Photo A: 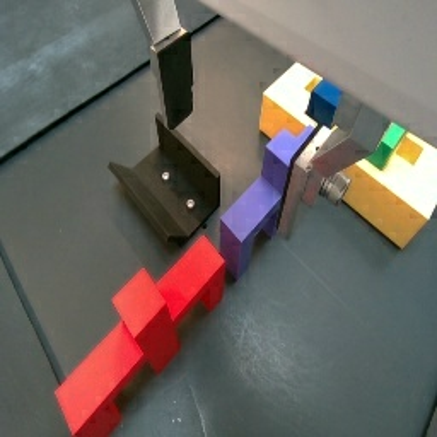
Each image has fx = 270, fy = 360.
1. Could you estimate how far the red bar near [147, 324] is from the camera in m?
0.194
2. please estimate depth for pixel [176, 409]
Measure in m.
0.256
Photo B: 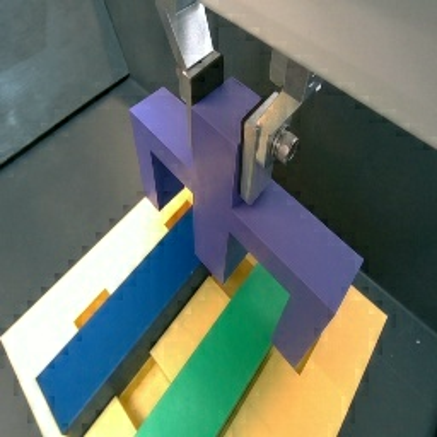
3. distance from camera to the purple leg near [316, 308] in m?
0.127
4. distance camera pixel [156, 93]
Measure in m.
0.192
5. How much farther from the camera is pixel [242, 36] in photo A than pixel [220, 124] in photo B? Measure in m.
0.410
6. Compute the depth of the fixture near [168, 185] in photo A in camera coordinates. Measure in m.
0.365
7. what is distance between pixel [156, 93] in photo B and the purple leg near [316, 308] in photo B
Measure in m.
0.150
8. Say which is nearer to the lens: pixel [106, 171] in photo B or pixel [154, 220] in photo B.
pixel [154, 220] in photo B
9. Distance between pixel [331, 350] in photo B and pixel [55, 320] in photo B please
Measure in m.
0.231
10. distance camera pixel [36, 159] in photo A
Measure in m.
0.392
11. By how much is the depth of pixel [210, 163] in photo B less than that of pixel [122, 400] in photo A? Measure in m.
0.120
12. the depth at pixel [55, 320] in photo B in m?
0.226
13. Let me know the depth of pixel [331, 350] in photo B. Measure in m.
0.212
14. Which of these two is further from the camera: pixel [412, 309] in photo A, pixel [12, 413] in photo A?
pixel [412, 309] in photo A
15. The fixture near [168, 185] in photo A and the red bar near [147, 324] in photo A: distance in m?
0.195
